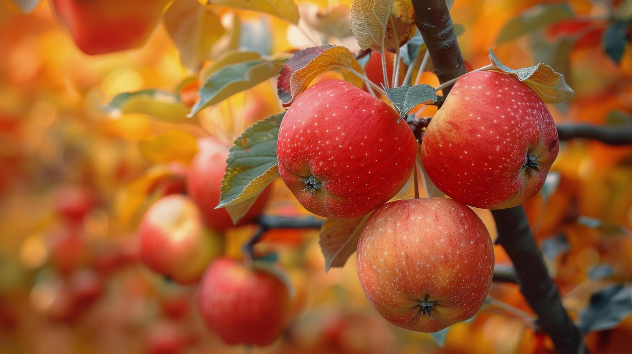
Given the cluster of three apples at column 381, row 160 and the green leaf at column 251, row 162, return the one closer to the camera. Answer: The cluster of three apples is nearer the lens.
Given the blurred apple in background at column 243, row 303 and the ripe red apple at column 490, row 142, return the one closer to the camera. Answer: The ripe red apple is nearer the lens.
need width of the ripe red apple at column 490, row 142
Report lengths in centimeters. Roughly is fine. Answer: Something like 7 cm.
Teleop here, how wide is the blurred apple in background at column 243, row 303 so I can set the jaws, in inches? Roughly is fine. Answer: I'd estimate 3 in.
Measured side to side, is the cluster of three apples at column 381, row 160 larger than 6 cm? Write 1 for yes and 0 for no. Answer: 1
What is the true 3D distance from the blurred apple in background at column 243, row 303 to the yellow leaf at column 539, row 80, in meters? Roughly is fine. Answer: Estimated: 0.33 m.
